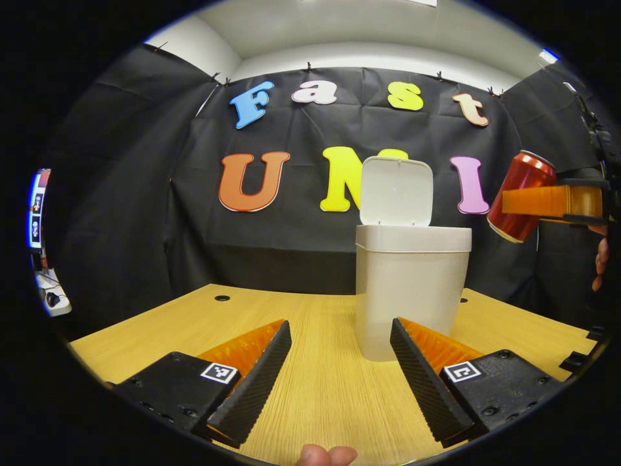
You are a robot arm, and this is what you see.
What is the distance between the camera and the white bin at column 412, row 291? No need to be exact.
27 cm
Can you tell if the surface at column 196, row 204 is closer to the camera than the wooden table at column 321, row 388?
Nope
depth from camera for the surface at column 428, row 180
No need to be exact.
42 cm
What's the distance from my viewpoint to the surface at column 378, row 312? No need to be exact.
28 cm
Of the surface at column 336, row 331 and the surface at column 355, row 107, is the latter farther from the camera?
Yep
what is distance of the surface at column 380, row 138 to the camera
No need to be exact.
71 cm
